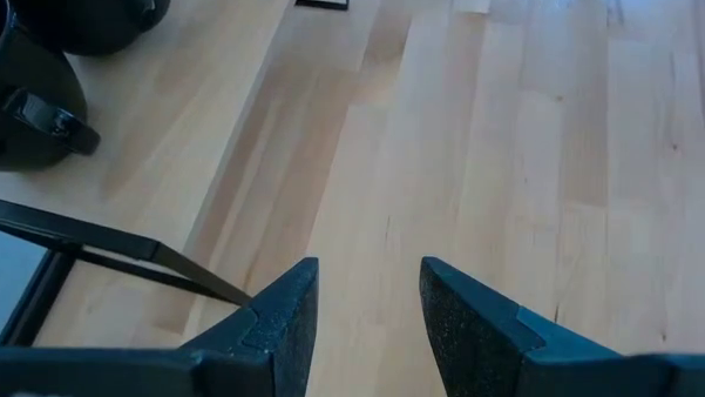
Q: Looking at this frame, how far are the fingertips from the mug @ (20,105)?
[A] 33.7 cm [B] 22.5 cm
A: B
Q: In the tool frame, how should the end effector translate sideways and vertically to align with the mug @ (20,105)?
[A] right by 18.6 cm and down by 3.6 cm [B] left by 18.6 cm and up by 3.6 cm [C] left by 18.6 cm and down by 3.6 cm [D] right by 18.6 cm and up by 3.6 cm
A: B
